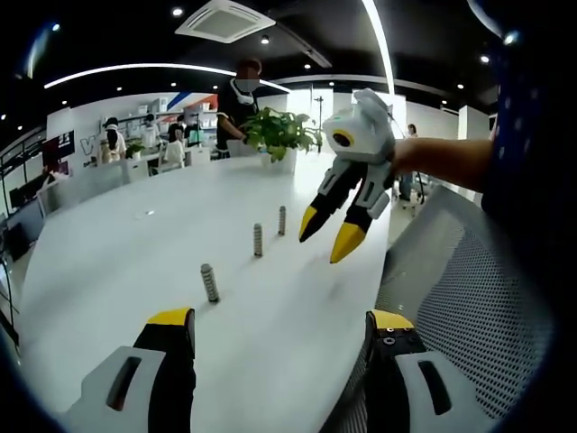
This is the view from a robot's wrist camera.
Q: In this image, which is closer: the spot at pixel [163, 227] or the spot at pixel [267, 174]?
A: The spot at pixel [163, 227]
Q: Check whether the distance from the camera to the springs at [209, 282] exceeds 30 cm. Reply YES or NO.
A: NO
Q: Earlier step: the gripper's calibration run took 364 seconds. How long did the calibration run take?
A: The calibration run took 364 seconds.
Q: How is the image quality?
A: The wide-angle view is distorted, with dark corners and bright ceiling lights.
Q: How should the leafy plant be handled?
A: Leave it where it is, or lift it by its pot so the leaves aren't damaged.
Q: Not the pixel distance, the real one: how far is the springs at [209, 282] from the spot at pixel [267, 174]?
A: 74.6 cm
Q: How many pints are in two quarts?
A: Four pints
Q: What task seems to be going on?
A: Picking up small upright cylindrical parts
